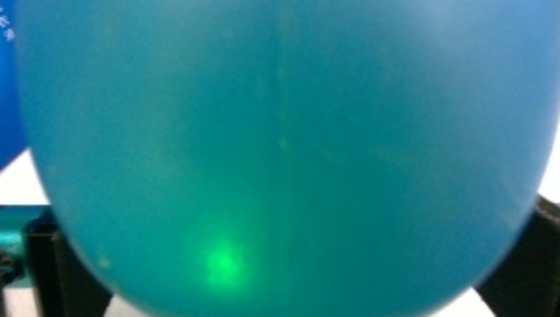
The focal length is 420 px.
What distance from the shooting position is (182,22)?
0.047 m

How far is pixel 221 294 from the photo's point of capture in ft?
0.181

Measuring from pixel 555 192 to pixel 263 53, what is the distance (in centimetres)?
21.4

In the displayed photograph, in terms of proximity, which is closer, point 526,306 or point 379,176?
point 379,176

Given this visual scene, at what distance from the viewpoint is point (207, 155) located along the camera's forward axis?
5.0 centimetres

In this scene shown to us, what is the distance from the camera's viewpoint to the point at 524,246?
0.083 m

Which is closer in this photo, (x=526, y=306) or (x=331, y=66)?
(x=331, y=66)

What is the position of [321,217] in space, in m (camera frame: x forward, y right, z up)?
(0.053, 0.005, -0.007)

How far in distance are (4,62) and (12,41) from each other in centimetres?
1.1

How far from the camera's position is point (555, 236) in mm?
76

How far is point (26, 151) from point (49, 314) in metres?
0.195

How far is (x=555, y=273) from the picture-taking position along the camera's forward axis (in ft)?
0.252

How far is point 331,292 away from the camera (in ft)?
0.185

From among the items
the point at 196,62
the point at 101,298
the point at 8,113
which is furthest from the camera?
the point at 8,113

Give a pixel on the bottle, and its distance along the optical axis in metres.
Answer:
(286, 107), 0.049 metres

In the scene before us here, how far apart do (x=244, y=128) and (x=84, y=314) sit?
0.052 metres

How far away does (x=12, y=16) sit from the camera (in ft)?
0.632

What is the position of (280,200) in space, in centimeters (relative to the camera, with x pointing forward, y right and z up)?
(5.2, 0.0, -0.5)
